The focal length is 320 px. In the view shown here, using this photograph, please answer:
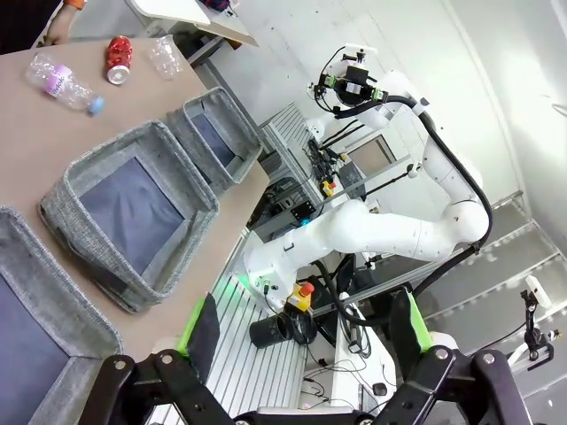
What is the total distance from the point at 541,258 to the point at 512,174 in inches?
48.32

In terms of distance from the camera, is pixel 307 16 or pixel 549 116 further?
pixel 307 16

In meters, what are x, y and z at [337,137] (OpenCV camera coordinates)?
(0.489, -0.770, 2.962)

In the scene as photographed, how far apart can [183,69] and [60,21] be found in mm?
435

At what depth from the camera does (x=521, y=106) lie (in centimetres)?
232.5

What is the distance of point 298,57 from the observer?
299.9 centimetres

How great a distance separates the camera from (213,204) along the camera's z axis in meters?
0.621

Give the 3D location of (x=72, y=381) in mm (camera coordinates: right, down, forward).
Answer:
(-256, 194, 287)

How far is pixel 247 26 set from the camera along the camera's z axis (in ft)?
9.436

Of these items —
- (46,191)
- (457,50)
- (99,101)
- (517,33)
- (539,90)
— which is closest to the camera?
(46,191)

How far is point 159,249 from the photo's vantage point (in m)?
0.530

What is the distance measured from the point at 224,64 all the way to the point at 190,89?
8.475 ft

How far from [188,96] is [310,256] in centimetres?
58.2

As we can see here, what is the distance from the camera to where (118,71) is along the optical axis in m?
0.564

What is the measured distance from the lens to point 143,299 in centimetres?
41.0

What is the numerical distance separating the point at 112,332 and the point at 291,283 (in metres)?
0.717

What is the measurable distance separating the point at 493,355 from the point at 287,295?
3.105 ft

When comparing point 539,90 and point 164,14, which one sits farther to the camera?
point 539,90

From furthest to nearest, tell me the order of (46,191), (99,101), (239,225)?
(239,225), (99,101), (46,191)

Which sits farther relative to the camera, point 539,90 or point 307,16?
point 307,16

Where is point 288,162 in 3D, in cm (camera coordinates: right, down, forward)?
(1.2, -34.9, 197.4)

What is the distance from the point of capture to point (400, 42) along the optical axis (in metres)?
2.790

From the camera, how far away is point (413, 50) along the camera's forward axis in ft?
9.212
